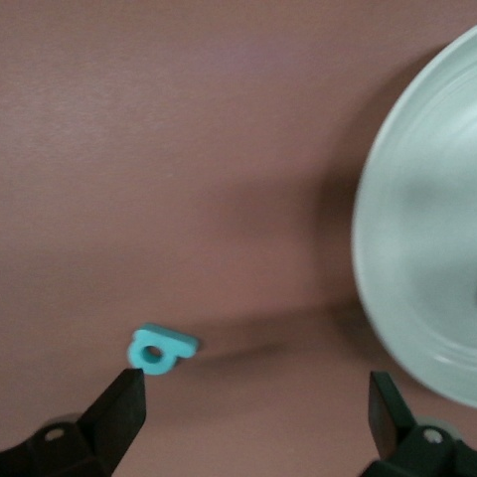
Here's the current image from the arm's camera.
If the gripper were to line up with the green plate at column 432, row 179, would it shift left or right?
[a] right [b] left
[a]

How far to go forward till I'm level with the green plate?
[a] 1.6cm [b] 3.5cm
[b]

